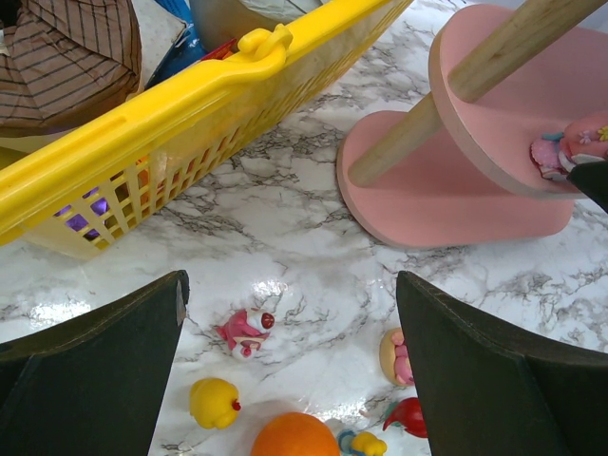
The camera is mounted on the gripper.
### If the camera wanted to lean toward the yellow basket located at column 140, row 154, which way would it lean, right or left?
left

### In the camera view, does sliding the pink-and-white toy located at column 248, row 328 toward the red toy located at column 406, row 413 mean moving it left or right?
right

### Sweeping sideways from the photo's centre, which direction gets you to the red toy located at column 406, row 413 before you hit the edge, right or left?
right

### After a left-right mirror of this image, would the part of the pink shelf board located at column 560, row 85 sit in the right or left half?
left

